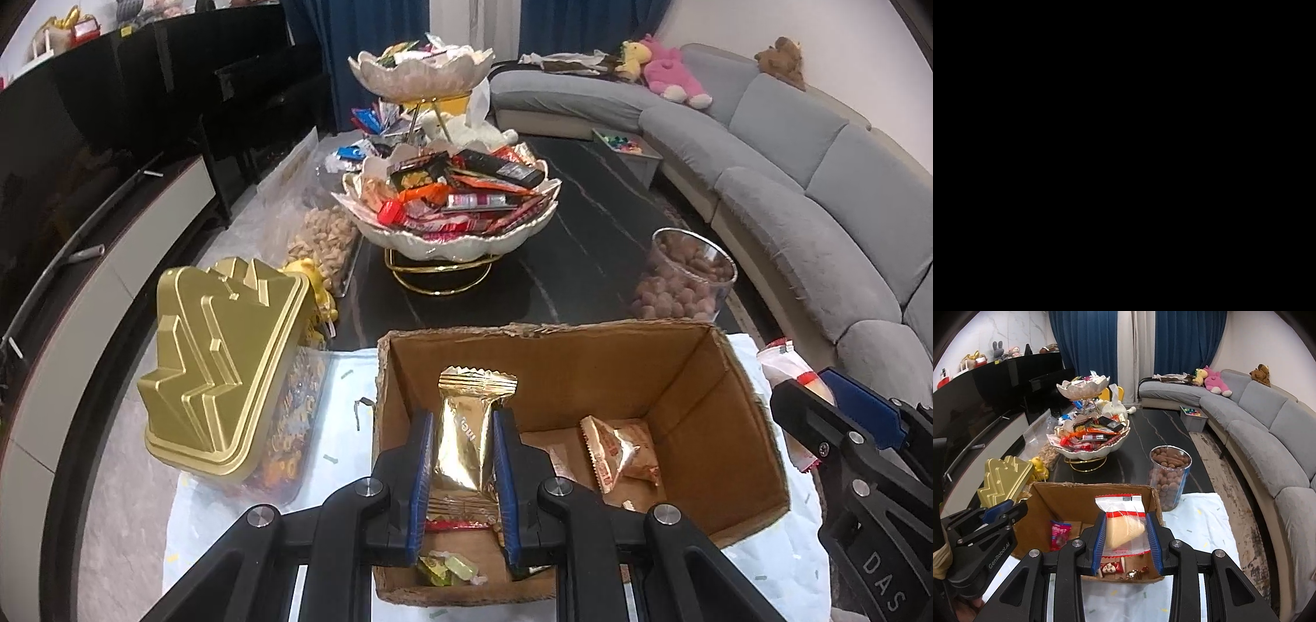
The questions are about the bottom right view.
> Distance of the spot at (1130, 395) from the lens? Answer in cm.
Somewhere near 218 centimetres.
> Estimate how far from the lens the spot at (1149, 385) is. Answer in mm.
1552 millimetres from the camera.
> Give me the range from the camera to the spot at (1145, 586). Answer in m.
Close to 0.24 metres.
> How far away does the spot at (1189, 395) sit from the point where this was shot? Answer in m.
The depth is 1.45 metres.
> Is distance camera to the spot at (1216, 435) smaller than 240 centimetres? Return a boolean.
true
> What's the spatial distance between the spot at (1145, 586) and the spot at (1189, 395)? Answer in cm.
Roughly 183 centimetres in a straight line.
